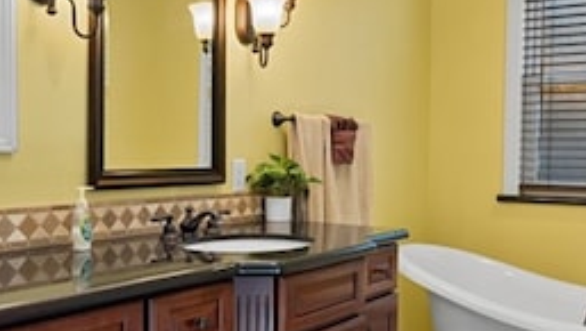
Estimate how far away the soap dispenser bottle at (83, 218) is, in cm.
189.7
